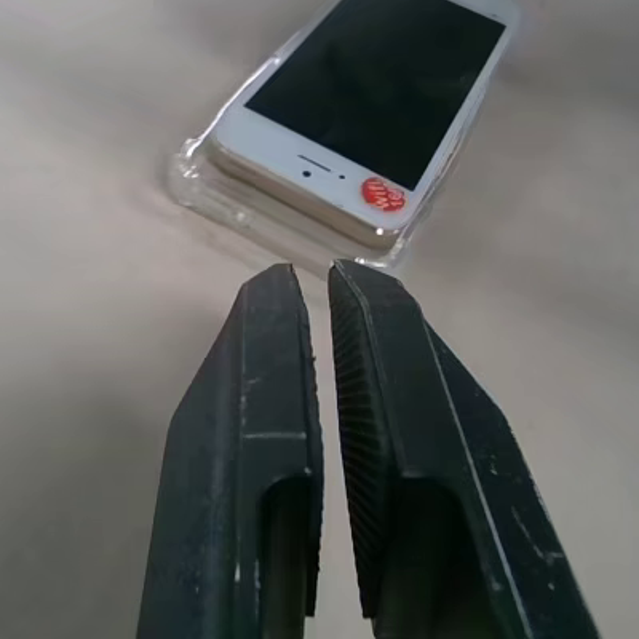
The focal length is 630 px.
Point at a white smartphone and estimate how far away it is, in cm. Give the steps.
Position in the image: (374, 90)
Edges: (286, 43), (462, 135)
Apparent span = √((462 − 286)² + (135 − 43)²) = 199 px
Physical span ≈ 5.7 cm
Distance = focal length × physical span / apparent span = 630 × 5.7 / 199 = 18.0 cm
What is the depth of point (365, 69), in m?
0.182
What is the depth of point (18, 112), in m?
0.151
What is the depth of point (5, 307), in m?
0.117
